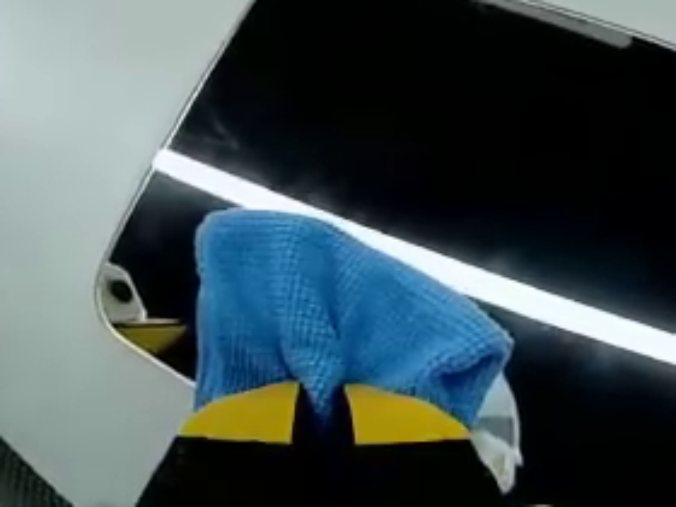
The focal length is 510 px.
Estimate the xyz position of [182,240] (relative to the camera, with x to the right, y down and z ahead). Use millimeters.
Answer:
(-50, -3, 160)

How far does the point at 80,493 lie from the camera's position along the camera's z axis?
147 millimetres

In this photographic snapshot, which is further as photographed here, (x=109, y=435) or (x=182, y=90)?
(x=182, y=90)

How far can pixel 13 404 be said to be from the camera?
0.524 ft

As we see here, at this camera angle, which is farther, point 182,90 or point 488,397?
point 182,90

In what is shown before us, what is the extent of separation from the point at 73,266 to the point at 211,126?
0.241 feet

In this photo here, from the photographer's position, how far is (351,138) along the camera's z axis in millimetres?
158

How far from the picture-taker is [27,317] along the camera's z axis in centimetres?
16.8

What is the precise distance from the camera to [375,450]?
3.39 inches

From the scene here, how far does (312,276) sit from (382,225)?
3.2 cm

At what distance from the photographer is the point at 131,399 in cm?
15.3

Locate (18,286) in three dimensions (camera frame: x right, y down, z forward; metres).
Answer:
(-0.125, 0.018, 0.173)

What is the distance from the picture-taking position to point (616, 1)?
15.7 cm

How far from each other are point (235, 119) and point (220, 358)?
0.275 feet

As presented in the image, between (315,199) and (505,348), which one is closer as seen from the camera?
(505,348)

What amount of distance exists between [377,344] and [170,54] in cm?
14.6

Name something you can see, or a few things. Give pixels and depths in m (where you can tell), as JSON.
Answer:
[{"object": "blue cleaning cloth", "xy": [327, 310], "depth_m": 0.124}, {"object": "dark rectangular mirror", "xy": [532, 177]}]

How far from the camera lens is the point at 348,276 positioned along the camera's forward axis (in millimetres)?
126
